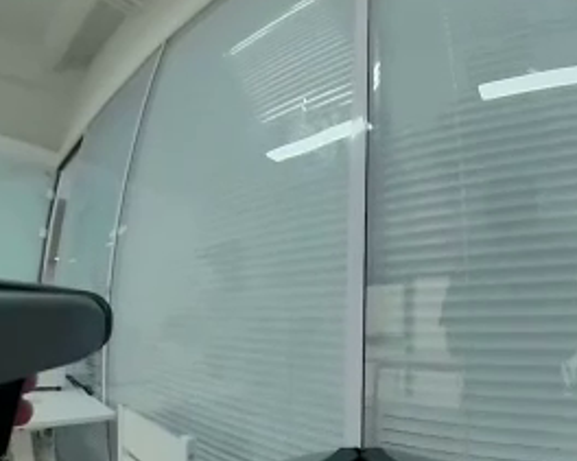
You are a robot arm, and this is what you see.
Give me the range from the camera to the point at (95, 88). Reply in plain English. Maybe 2260 mm.
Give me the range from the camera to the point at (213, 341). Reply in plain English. Maybe 715 mm.
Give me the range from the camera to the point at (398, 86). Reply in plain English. Maybe 558 mm.
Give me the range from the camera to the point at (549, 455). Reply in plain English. Maybe 257 mm.
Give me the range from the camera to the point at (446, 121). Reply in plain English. Maybe 479 mm.
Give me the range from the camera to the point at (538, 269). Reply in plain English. Maybe 335 mm.
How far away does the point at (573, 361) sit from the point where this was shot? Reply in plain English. 275 mm from the camera.
